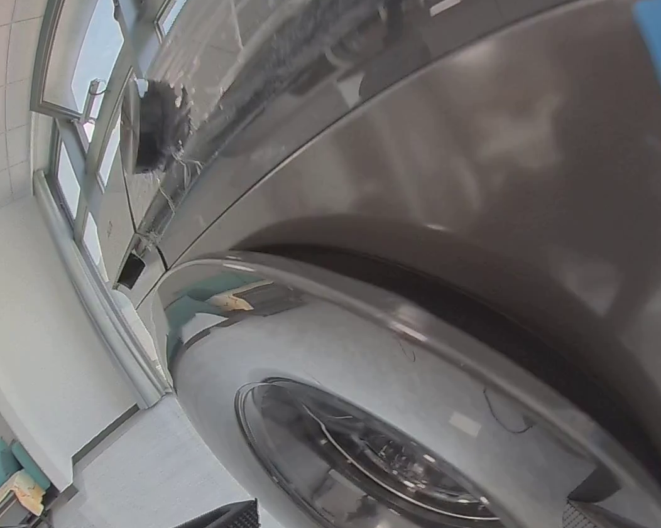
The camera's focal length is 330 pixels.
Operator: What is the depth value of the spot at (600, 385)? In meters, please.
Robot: 0.087 meters
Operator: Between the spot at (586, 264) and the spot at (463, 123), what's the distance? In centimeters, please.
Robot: 5.9 centimeters
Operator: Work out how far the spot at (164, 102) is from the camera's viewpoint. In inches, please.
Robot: 7.4 inches
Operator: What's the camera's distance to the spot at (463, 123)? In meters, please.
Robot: 0.096 meters
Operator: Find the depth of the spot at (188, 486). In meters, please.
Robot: 1.101 meters
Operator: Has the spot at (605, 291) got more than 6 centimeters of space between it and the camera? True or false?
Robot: true
